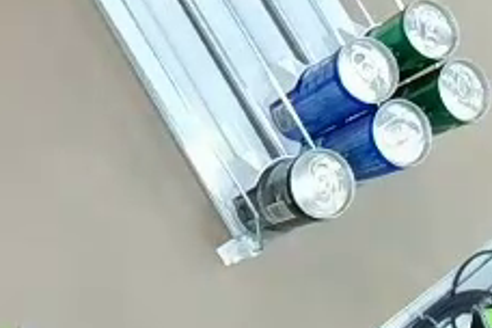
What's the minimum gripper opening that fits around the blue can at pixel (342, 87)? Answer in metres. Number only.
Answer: 0.05
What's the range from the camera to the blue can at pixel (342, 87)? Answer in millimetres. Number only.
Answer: 568
